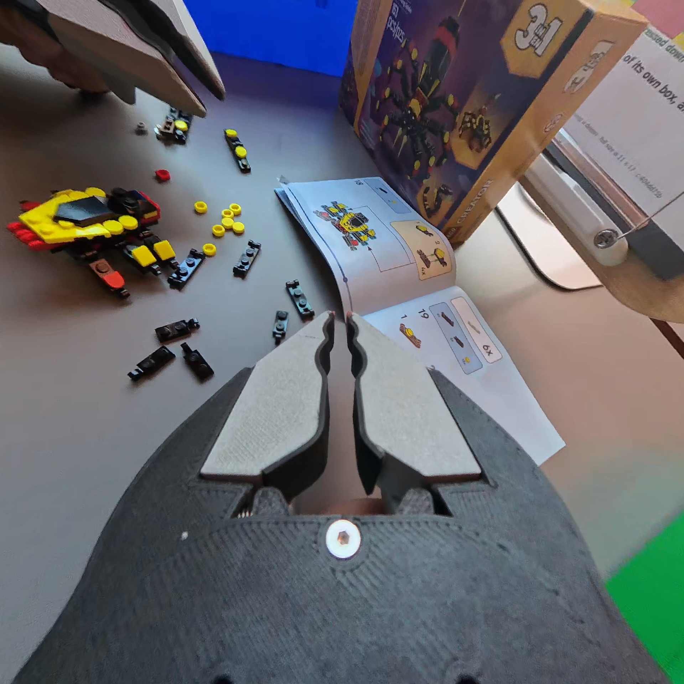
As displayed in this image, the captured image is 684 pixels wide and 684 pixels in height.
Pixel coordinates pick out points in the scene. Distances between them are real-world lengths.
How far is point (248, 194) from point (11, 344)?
0.165 meters

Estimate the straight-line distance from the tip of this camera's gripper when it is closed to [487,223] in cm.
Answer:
21.6

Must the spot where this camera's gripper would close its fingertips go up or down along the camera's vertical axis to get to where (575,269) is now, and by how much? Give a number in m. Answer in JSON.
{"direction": "up", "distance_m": 0.055}

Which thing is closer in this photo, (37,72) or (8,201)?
(8,201)

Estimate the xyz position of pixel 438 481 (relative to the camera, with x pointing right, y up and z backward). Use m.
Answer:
(0.021, -0.031, -0.064)

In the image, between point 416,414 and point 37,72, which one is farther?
point 37,72

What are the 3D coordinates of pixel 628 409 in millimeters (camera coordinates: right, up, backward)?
(220, -52, -221)

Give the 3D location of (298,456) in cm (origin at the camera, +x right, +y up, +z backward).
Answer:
(-1.0, -2.7, -6.8)

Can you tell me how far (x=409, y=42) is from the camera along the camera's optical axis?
0.663 feet

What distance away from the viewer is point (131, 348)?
0.153 m

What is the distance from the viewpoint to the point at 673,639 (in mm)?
112

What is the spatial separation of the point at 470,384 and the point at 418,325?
0.172 ft

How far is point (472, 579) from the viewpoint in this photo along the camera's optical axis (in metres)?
0.045

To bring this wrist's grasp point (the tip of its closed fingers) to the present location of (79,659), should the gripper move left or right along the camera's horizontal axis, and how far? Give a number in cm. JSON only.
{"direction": "left", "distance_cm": 3.4}

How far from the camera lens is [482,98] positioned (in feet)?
0.555

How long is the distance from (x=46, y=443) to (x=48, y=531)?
0.117 ft

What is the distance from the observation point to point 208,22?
0.868ft

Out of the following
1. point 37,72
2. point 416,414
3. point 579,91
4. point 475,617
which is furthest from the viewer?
point 37,72

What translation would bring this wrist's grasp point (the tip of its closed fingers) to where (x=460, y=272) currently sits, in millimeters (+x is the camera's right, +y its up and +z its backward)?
(100, 44, -87)

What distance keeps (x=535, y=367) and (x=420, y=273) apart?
113mm

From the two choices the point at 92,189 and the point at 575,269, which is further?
the point at 575,269

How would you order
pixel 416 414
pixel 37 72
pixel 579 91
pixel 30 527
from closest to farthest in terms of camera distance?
pixel 416 414 < pixel 30 527 < pixel 579 91 < pixel 37 72

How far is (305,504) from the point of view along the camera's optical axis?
0.142 m

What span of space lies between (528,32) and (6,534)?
0.321 metres

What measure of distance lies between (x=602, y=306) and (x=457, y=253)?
0.490 ft

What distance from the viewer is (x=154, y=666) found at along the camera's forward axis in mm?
37

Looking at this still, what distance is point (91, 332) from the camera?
152mm
